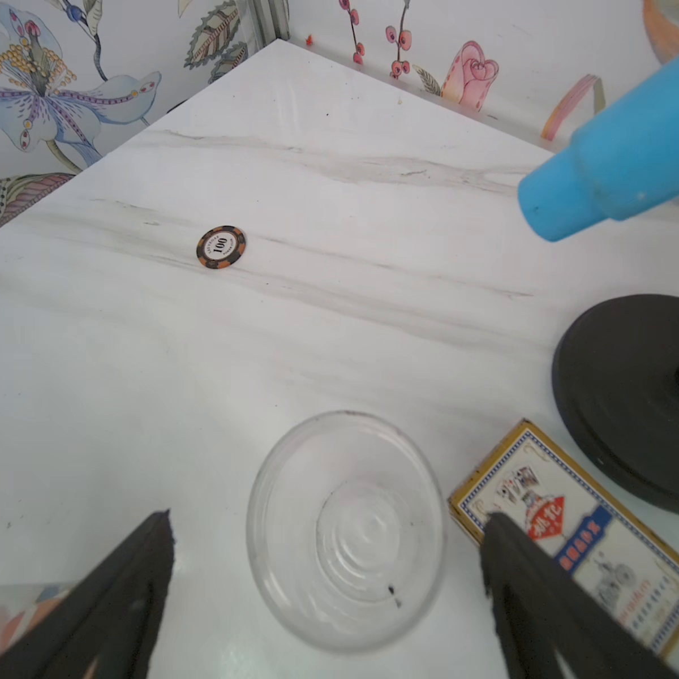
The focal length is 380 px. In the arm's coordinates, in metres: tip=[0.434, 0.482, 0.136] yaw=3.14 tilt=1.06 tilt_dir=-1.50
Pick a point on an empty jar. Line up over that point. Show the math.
Empty jar: at (345, 530)
Going straight down, the gripper lands at: (358, 569)
Error right in the image: about -0.006 m
Error up in the image: about 0.017 m
Image right, in the arm's axes = (cos(yaw), sin(yaw)) = (cos(3.14), sin(3.14)) = (-1.000, 0.002)
Image up, in the arm's axes = (-sin(yaw), cos(yaw)) = (-0.002, -1.000)
Move = error right * image right + error up * image up = -0.006 * (-1.000, 0.002) + 0.017 * (-0.002, -1.000) = (0.006, -0.017) m
Goal = tip + move = (0.434, 0.482) + (0.006, -0.017) = (0.440, 0.465) m
Length of the move = sqrt(0.006^2 + (-0.017)^2) = 0.018 m
Lined up before moving (within 0.02 m)? 0.018 < 0.02, so yes
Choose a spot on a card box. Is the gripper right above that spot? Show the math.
Card box: at (577, 547)
Going straight down, the gripper lands at: (358, 569)
Error right in the image: about 0.098 m
Error up in the image: about 0.007 m
Image right, in the arm's axes = (cos(yaw), sin(yaw)) = (cos(3.14), sin(3.14)) = (-1.000, 0.002)
Image up, in the arm's axes = (-sin(yaw), cos(yaw)) = (-0.002, -1.000)
Move = error right * image right + error up * image up = 0.098 * (-1.000, 0.002) + 0.007 * (-0.002, -1.000) = (-0.098, -0.007) m
Goal = tip + move = (0.434, 0.482) + (-0.098, -0.007) = (0.336, 0.475) m
Length of the move = sqrt((-0.098)^2 + (-0.007)^2) = 0.098 m
Lined up (within 0.02 m)? 0.098 >= 0.02, so no
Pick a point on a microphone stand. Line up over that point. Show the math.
Microphone stand: at (678, 412)
Going straight down, the gripper lands at: (358, 569)
Error right in the image: about 0.162 m
Error up in the image: about 0.062 m
Image right, in the arm's axes = (cos(yaw), sin(yaw)) = (cos(3.14), sin(3.14)) = (-1.000, 0.002)
Image up, in the arm's axes = (-sin(yaw), cos(yaw)) = (-0.002, -1.000)
Move = error right * image right + error up * image up = 0.162 * (-1.000, 0.002) + 0.062 * (-0.002, -1.000) = (-0.162, -0.062) m
Goal = tip + move = (0.434, 0.482) + (-0.162, -0.062) = (0.272, 0.420) m
Length of the move = sqrt((-0.162)^2 + (-0.062)^2) = 0.173 m
Lined up before moving (within 0.02 m)? 0.173 >= 0.02, so no
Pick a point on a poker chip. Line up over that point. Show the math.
Poker chip: at (219, 247)
Going straight down, the gripper lands at: (358, 569)
Error right in the image: about -0.104 m
Error up in the image: about 0.209 m
Image right, in the arm's axes = (cos(yaw), sin(yaw)) = (cos(3.14), sin(3.14)) = (-1.000, 0.002)
Image up, in the arm's axes = (-sin(yaw), cos(yaw)) = (-0.002, -1.000)
Move = error right * image right + error up * image up = -0.104 * (-1.000, 0.002) + 0.209 * (-0.002, -1.000) = (0.104, -0.209) m
Goal = tip + move = (0.434, 0.482) + (0.104, -0.209) = (0.538, 0.273) m
Length of the move = sqrt(0.104^2 + (-0.209)^2) = 0.233 m
Lined up before moving (within 0.02 m)? 0.233 >= 0.02, so no
